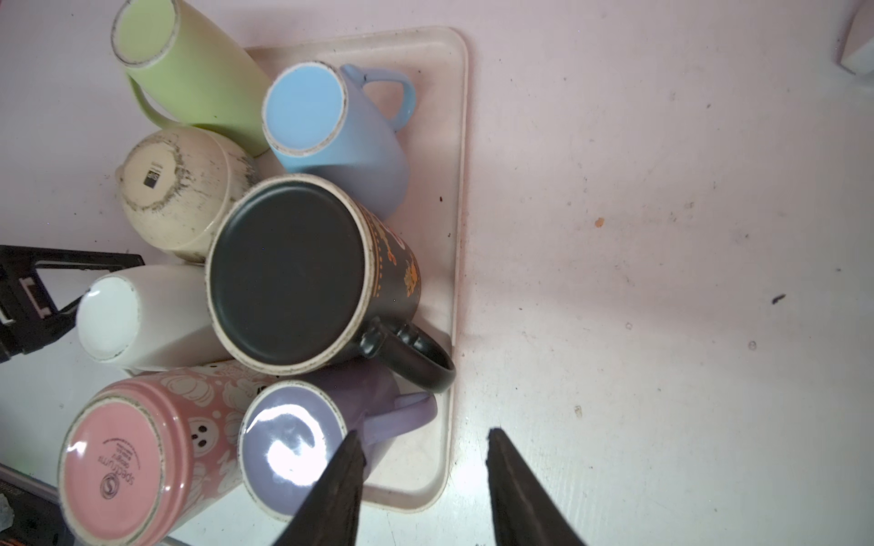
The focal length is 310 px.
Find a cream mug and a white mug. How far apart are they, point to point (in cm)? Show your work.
Cream mug: at (186, 173), depth ≈ 21.4 cm
White mug: at (144, 325), depth ≈ 19.1 cm
Offset across the image ≈ 9.6 cm
Depth offset = 21.4 - 19.1 = 2.3 cm
Straight-line distance = sqrt(offset across the image^2 + depth offset^2) = sqrt(9.6^2 + 2.3^2) = 9.9 cm
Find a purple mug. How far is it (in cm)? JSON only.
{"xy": [302, 416], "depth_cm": 17.8}
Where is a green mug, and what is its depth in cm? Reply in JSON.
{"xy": [183, 61], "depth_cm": 21.5}
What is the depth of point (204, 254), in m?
0.241
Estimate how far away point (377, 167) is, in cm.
21.0
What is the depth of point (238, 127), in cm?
26.7
